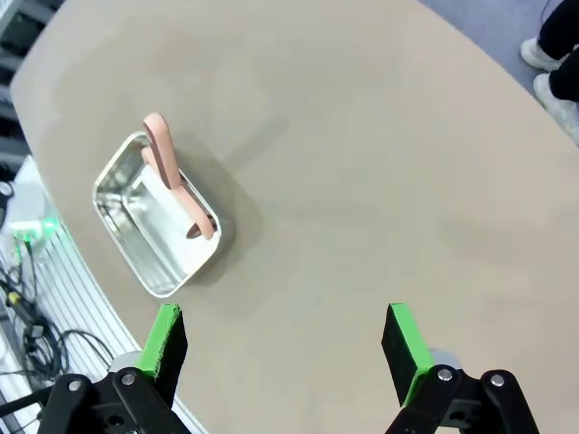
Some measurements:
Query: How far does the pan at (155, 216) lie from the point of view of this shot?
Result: 45.7 cm
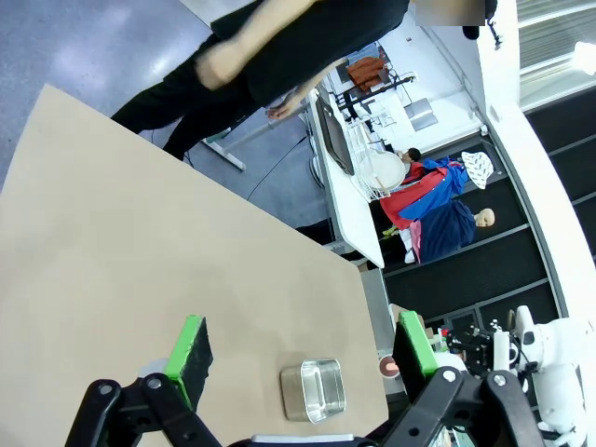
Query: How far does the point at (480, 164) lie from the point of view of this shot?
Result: 222.4 cm
